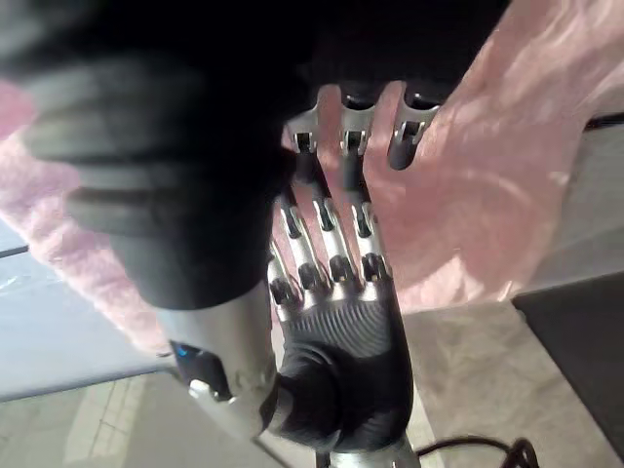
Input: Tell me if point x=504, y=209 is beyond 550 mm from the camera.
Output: nope
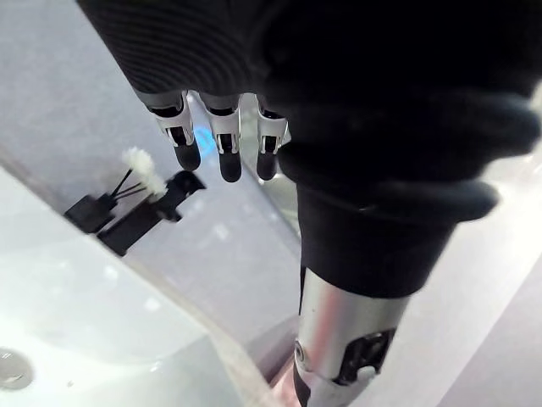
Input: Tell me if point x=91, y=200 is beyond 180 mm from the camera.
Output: yep
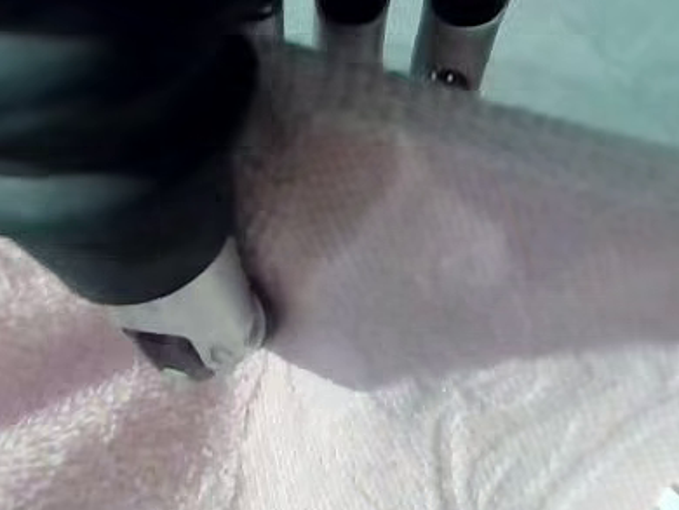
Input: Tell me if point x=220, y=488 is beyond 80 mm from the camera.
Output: yep
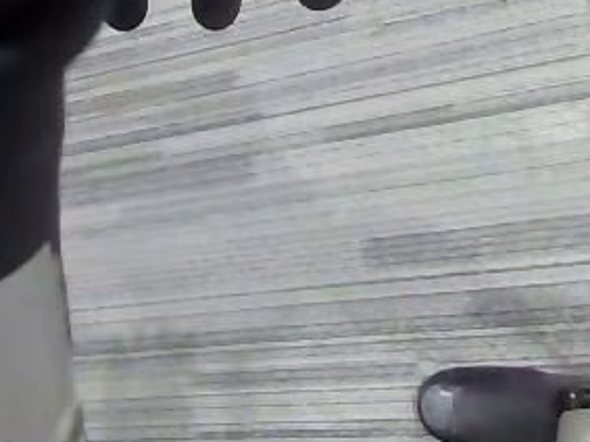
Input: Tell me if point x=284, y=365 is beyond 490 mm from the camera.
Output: yep
